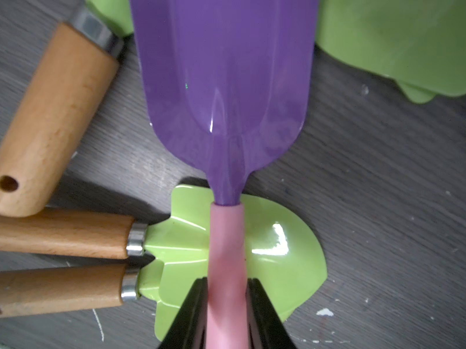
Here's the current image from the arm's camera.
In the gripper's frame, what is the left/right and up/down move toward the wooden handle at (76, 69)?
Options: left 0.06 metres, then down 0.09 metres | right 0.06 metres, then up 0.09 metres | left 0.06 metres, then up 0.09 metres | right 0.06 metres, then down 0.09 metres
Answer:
left 0.06 metres, then up 0.09 metres
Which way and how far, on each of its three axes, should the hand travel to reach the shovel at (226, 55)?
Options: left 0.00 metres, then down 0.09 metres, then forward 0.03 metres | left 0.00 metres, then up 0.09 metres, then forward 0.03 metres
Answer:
left 0.00 metres, then up 0.09 metres, then forward 0.03 metres
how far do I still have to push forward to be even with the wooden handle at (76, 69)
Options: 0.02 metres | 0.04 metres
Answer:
0.02 metres
